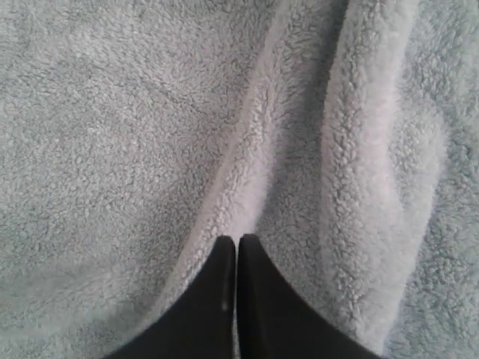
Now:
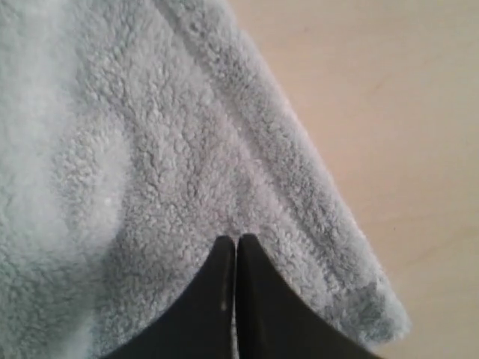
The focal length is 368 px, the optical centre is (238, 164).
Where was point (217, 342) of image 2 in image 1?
on the gripper
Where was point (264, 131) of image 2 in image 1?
out of view
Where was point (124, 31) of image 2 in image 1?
[451, 34]
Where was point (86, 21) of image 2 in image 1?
[414, 27]
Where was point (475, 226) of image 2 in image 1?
out of view
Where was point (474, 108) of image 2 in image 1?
out of view
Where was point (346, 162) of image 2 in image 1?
out of view
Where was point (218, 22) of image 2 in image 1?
out of view
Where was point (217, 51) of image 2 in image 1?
out of view
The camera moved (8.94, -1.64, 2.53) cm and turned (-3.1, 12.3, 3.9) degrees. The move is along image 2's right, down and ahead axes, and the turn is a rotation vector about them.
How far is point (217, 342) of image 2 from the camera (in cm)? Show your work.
In image 1: it moves with the camera, so can't triangulate
Depth: about 6.3 cm
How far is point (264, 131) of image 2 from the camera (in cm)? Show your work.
In image 1: out of view, so can't triangulate
Depth: about 13.5 cm
